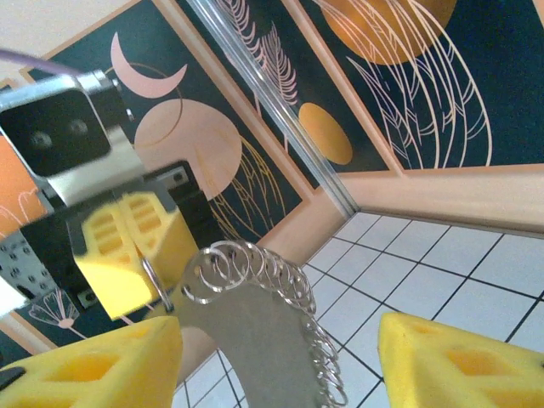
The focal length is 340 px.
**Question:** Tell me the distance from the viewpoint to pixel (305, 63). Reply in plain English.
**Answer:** As far as I can tell, pixel (305, 63) is 671 mm from the camera.

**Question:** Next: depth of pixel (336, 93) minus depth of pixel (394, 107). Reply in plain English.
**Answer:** Taking pixel (394, 107) as the reference, pixel (336, 93) is farther away by 97 mm.

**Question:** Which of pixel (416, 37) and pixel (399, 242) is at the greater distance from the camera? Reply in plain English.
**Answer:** From the camera's viewpoint, the farther of pixel (416, 37) and pixel (399, 242) is pixel (399, 242).

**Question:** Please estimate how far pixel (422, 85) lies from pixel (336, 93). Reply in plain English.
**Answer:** As the crow flies, pixel (422, 85) to pixel (336, 93) is 204 mm.

